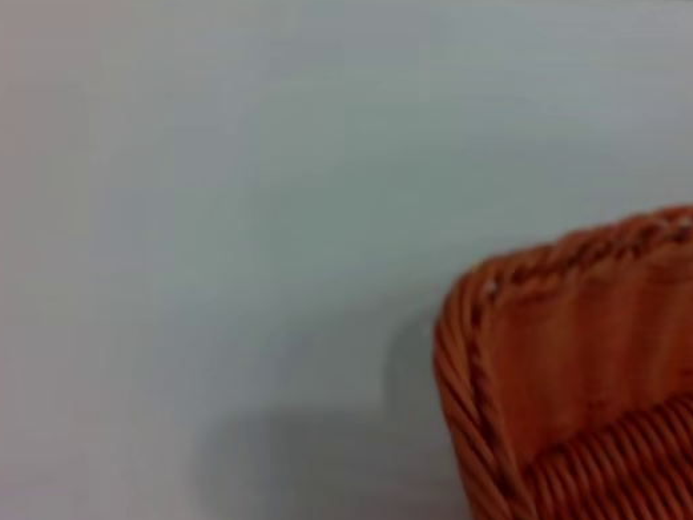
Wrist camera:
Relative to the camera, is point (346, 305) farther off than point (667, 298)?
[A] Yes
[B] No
A
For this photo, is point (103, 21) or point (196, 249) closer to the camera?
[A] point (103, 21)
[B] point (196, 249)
B
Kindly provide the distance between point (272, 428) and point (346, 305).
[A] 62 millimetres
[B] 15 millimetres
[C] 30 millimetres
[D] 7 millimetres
A
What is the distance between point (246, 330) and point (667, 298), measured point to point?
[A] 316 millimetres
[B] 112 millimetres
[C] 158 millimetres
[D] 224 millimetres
C
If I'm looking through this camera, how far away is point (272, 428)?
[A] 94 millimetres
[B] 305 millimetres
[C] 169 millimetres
B
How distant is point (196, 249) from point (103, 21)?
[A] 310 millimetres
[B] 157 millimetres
B
